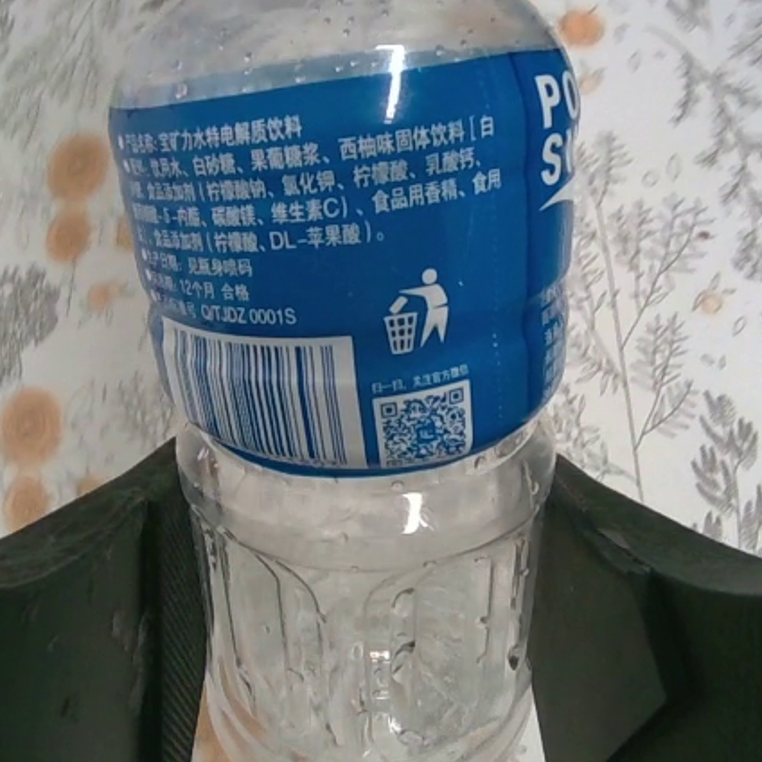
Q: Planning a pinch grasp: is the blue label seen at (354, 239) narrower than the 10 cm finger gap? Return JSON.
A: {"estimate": true}
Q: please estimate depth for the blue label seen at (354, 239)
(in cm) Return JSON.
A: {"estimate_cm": 7.1}
